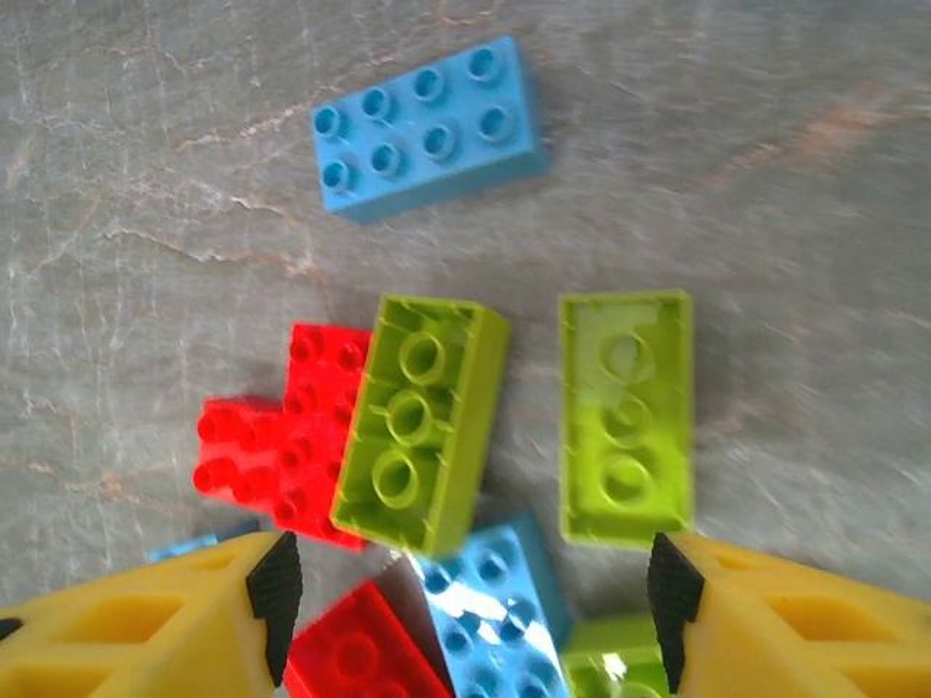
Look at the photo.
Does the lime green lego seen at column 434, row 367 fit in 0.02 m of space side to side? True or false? false
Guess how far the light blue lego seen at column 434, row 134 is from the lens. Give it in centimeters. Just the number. 15.3
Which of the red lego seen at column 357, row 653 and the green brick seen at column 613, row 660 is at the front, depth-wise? green brick
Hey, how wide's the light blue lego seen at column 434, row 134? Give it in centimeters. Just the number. 3.5
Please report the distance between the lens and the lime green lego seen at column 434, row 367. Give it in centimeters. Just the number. 15.6
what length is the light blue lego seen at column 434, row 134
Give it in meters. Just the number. 0.064
